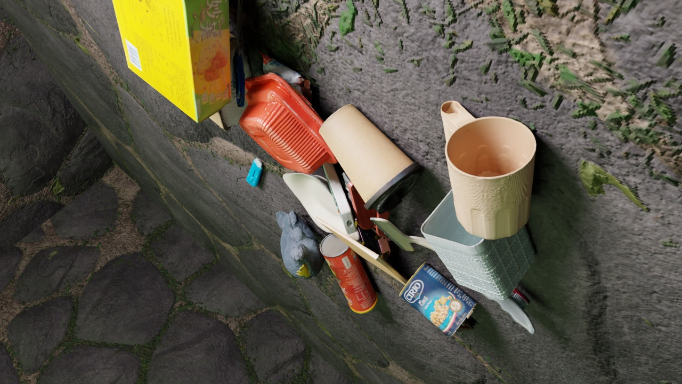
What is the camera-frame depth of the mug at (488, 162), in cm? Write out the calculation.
Opposite edges: (457, 101), (472, 234)
Actual size across the line of sight: about 14.2 cm
Size in the image = sqrt((472 - 457)^2 + (234 - 101)^2) = 134 px
Focal length: about 490 px
Depth = focal length * actual size / size in the image = 490 * 14.2 / 134 = 51.9 cm
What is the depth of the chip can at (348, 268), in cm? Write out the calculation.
Opposite edges: (328, 234), (369, 311)
Actual size across the line of sight: about 19.6 cm
Size in the image = sqrt((369 - 328)^2 + (311 - 234)^2) = 87 px
Depth = focal length * actual size / size in the image = 490 * 19.6 / 87 = 110.4 cm
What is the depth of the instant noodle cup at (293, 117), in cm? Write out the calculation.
Opposite edges: (245, 79), (335, 163)
Actual size across the line of sight: about 19.1 cm
Size in the image = sqrt((335 - 245)^2 + (163 - 79)^2) = 123 px
Depth = focal length * actual size / size in the image = 490 * 19.1 / 123 = 76.1 cm
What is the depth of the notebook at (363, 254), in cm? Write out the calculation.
Opposite edges: (318, 221), (407, 280)
Actual size across the line of sight: about 20.1 cm
Size in the image = sqrt((407 - 318)^2 + (280 - 221)^2) = 107 px
Depth = focal length * actual size / size in the image = 490 * 20.1 / 107 = 92.0 cm
